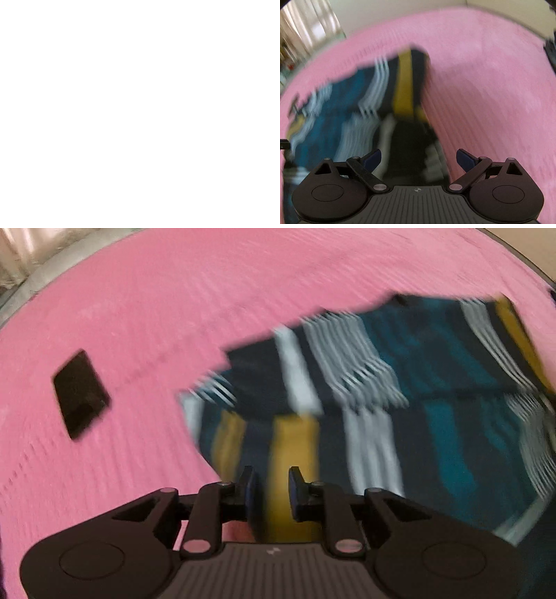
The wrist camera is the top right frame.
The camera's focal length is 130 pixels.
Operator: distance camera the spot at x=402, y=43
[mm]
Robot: About 398 millimetres.
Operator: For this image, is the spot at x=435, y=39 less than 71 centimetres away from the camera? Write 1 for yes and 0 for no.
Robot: 1
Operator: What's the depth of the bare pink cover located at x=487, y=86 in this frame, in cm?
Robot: About 22.0 centimetres.
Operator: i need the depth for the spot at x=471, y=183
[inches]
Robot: About 2.4 inches.
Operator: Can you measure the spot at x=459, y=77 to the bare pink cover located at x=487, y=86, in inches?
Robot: About 2.4 inches.
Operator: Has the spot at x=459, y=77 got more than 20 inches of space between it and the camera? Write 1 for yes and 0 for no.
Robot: 0
